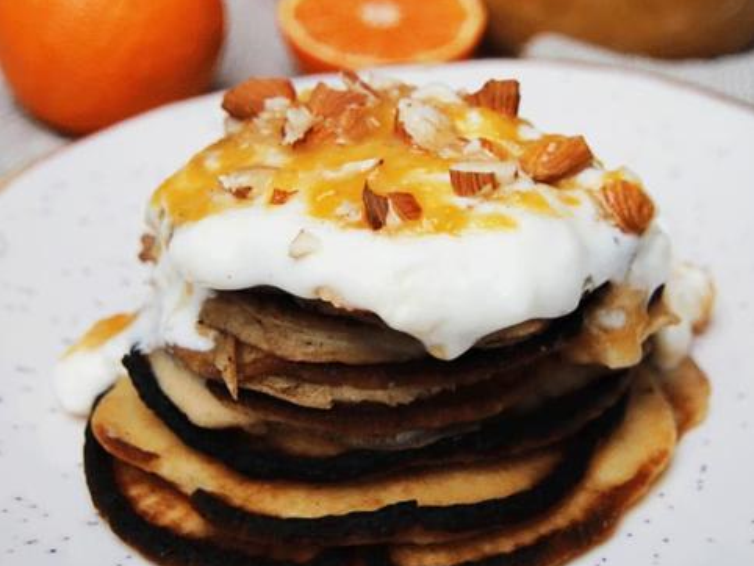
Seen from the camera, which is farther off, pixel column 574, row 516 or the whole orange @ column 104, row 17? whole orange @ column 104, row 17
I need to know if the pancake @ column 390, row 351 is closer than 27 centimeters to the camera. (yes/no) No.
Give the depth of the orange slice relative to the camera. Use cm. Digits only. 55.9
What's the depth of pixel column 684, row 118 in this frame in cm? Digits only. 48.7
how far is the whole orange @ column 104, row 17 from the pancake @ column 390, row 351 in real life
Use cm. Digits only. 19.2
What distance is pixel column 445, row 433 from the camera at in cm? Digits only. 38.8
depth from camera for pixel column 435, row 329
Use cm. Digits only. 37.1
